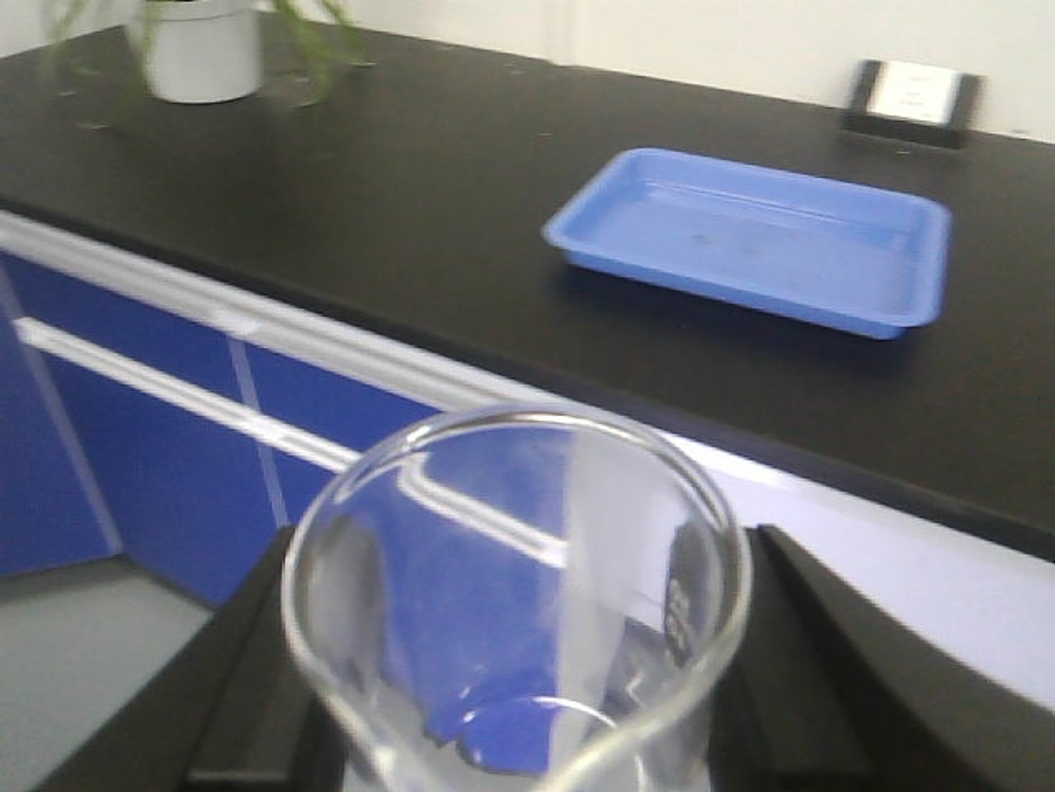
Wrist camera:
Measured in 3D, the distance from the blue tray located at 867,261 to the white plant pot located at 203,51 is 83.1 cm.
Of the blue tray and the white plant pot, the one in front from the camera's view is the blue tray.
